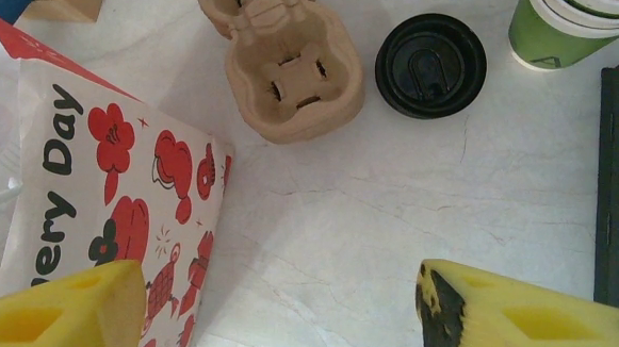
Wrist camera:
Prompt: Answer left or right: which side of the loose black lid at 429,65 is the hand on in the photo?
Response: left

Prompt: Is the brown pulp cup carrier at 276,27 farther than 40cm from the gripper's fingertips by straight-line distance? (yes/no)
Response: no

